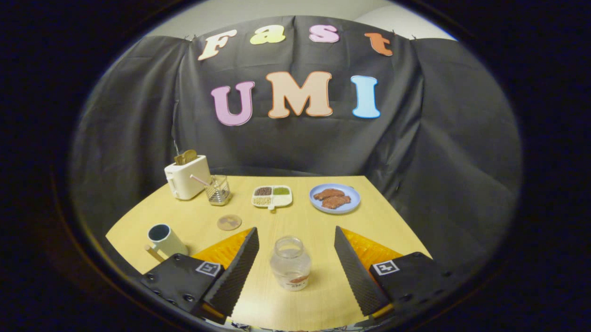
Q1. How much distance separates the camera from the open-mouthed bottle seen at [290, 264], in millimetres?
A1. The depth is 162 millimetres.

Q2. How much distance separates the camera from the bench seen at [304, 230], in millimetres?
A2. The depth is 402 millimetres.

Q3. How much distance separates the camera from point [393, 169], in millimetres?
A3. The depth is 748 millimetres.

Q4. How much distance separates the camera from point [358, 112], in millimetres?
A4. The depth is 708 millimetres.

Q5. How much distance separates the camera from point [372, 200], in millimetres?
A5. The depth is 521 millimetres.

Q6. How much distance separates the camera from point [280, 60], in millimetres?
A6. The depth is 656 millimetres.

